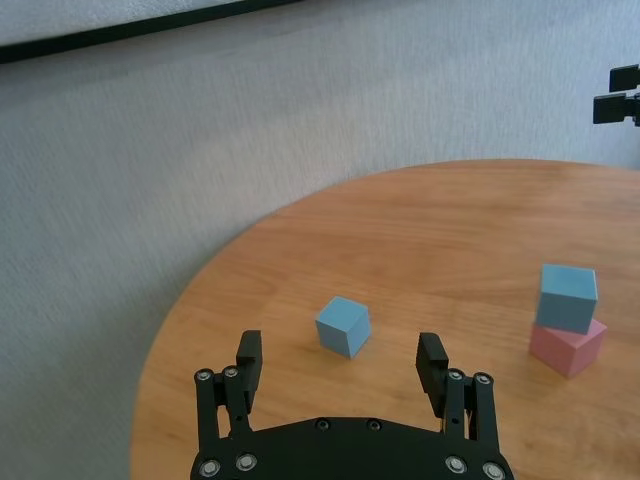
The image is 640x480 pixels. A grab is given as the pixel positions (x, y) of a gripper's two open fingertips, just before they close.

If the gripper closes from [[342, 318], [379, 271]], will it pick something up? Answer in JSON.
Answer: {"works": false, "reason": "finger_hits_object"}

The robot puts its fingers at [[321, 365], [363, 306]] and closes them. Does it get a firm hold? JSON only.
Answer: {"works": true}

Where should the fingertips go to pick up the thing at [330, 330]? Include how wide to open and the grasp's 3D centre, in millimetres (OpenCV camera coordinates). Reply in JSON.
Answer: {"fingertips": [[297, 339], [395, 335]], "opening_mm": 79, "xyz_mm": [24, 74, 313]}

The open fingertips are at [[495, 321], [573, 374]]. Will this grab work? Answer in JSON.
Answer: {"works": false, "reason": "slips"}

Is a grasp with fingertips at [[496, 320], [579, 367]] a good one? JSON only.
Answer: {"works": false, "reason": "slips"}

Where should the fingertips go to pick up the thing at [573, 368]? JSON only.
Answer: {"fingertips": [[517, 306], [622, 331]]}

